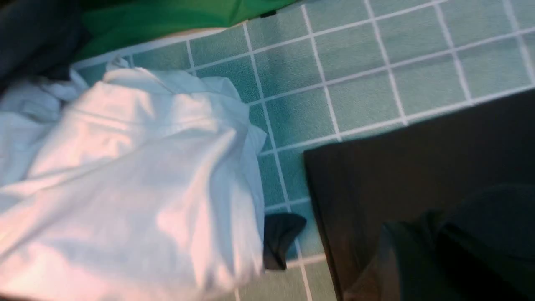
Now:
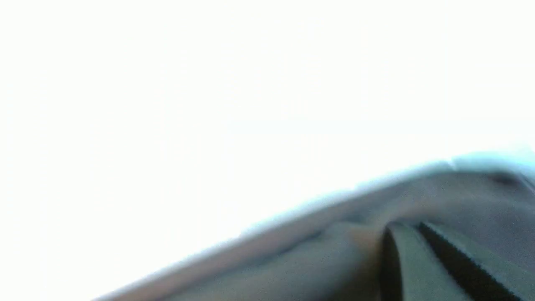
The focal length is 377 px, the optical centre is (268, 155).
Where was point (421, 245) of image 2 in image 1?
on the gripper
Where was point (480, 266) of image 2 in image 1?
on the gripper
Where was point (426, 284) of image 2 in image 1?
on the gripper
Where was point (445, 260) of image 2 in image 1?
on the gripper
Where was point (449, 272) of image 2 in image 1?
on the gripper
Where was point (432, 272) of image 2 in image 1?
on the gripper
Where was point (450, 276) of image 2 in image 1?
on the gripper
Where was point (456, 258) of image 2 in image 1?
on the gripper
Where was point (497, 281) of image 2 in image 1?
on the gripper
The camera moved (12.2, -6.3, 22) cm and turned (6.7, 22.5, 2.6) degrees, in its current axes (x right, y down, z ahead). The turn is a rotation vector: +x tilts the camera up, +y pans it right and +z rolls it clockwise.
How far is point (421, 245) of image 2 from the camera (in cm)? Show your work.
In image 1: it moves with the camera, so can't triangulate
Depth ≈ 10.0 cm
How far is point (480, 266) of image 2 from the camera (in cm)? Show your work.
In image 1: it moves with the camera, so can't triangulate
Depth ≈ 9.1 cm
